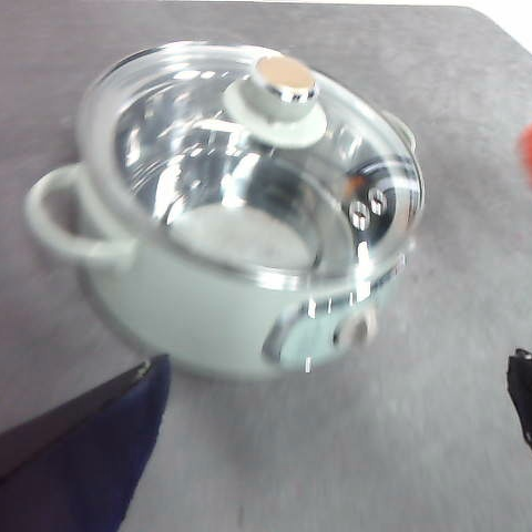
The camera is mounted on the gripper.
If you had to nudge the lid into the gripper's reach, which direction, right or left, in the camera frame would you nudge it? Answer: Right.
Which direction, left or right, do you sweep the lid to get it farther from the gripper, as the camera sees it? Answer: Left.
